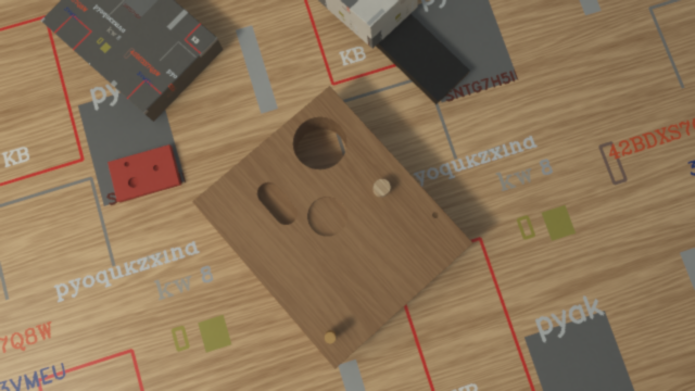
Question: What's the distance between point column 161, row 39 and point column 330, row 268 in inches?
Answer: 11.4

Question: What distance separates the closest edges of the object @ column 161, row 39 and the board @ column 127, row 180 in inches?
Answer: 1.2

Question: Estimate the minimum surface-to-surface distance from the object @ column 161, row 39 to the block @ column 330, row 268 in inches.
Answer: 4.1

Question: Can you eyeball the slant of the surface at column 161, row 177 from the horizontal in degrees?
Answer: 0

